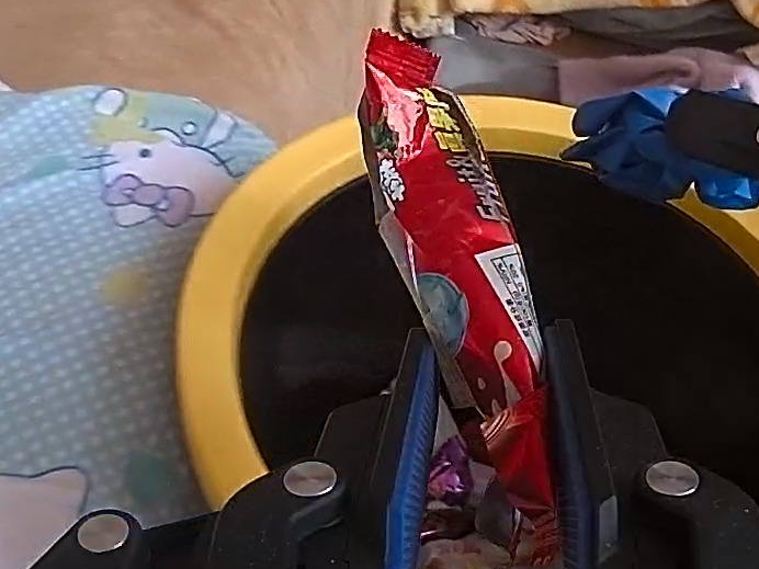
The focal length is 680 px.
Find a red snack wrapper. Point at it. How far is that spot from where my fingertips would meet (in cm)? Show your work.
Where the fingertips would meet: at (480, 369), depth ≈ 13.1 cm
Red snack wrapper: at (437, 194), depth ≈ 12.5 cm
Ahead = object depth − fingertip depth = 12.5 − 13.1 = -0.6 cm
Right of the fingertips ≈ -0.8 cm
Down from the fingertips ≈ -3.5 cm
Straight-line distance = √(ahead² + right² + down²) = √((-0.6)² + (-0.8)² + (-3.5)²) = 3.6 cm
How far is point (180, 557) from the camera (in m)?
0.068
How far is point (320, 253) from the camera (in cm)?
27.3
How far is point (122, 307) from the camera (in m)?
0.232
